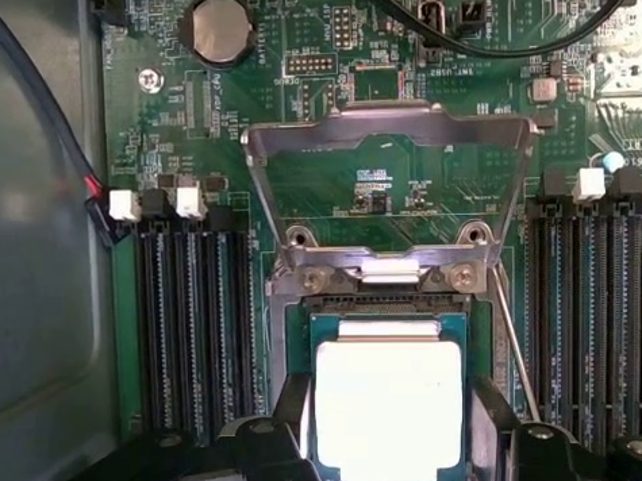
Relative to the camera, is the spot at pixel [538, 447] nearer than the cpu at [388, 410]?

Yes.

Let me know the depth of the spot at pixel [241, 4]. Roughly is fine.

Roughly 17 centimeters.

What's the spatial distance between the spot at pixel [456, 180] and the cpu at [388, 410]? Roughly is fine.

Roughly 7 centimeters.

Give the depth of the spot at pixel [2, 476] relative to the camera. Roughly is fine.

Roughly 13 centimeters.

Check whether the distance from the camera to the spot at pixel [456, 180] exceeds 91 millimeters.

Yes.

